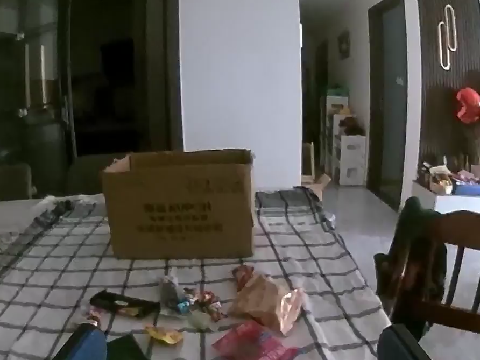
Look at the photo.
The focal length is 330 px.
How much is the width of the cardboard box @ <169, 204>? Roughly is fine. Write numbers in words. twenty-three centimetres
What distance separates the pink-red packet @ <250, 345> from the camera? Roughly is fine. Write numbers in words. thirty-one centimetres
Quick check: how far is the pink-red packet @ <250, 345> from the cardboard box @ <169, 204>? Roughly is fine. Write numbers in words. twenty-six centimetres
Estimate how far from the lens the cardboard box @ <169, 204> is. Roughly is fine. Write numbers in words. forty-nine centimetres
